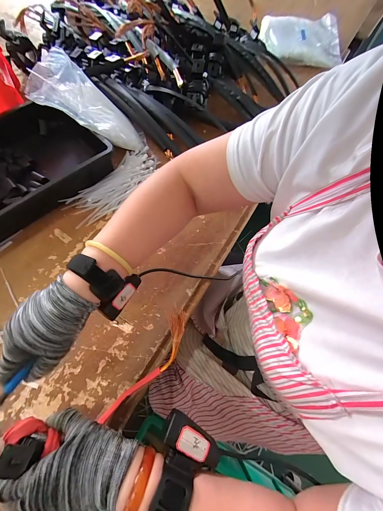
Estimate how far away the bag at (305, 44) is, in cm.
68.4
